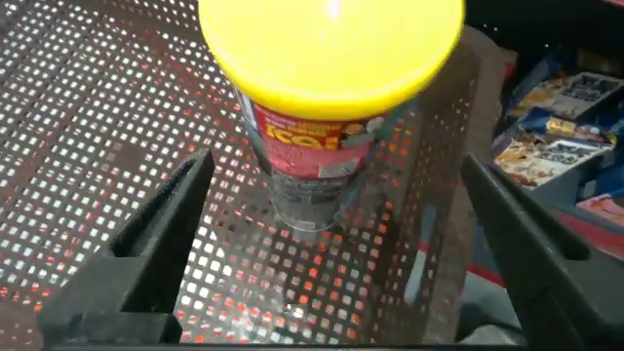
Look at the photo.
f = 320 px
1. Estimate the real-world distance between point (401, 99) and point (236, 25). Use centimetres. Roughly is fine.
That's roughly 4 centimetres.
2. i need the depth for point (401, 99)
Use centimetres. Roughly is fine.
8 centimetres from the camera.
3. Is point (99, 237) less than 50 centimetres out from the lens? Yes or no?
Yes
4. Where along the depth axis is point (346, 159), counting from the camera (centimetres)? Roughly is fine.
Close to 10 centimetres.
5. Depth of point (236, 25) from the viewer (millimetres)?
Maybe 75 millimetres.
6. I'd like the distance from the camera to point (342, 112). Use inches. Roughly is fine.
Maybe 3 inches.
